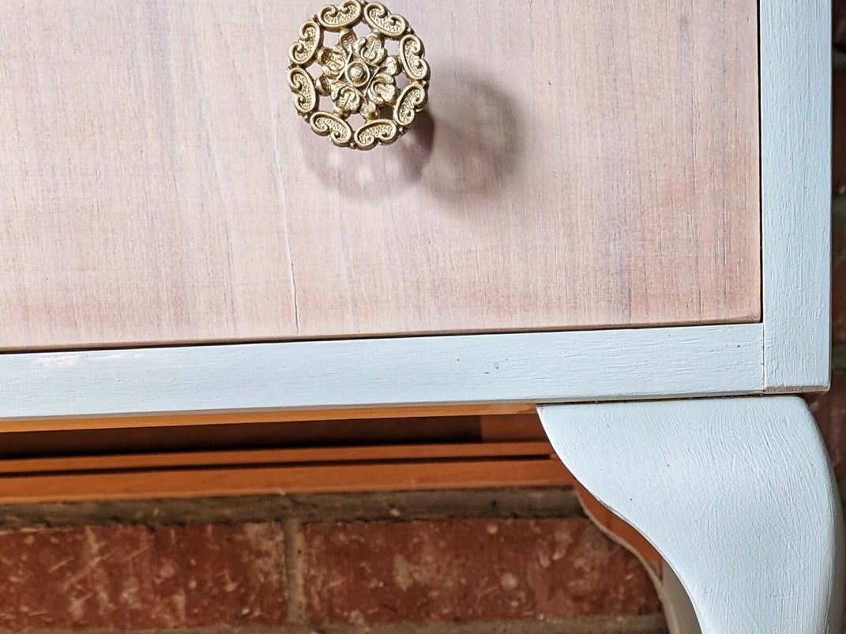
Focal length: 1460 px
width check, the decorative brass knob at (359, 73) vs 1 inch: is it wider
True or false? true
